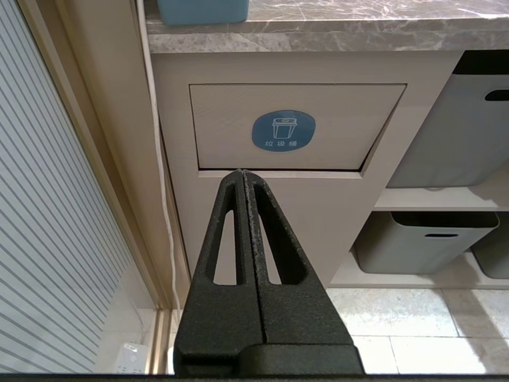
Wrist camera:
With the gripper opened to 5 inches, will the blue sticker fit between the fingers?
=> yes
How far from the camera would you say the blue sticker is? (Unit: inches) A rough figure will do. Tell me briefly.
=> The camera is 22 inches from the blue sticker.
I'd like to know the distance between the power strip located at x=131, y=359 and the blue sticker located at x=284, y=128. (Unit: inches) A rough figure will do. Tell me briefly.
=> About 22 inches, straight-line.
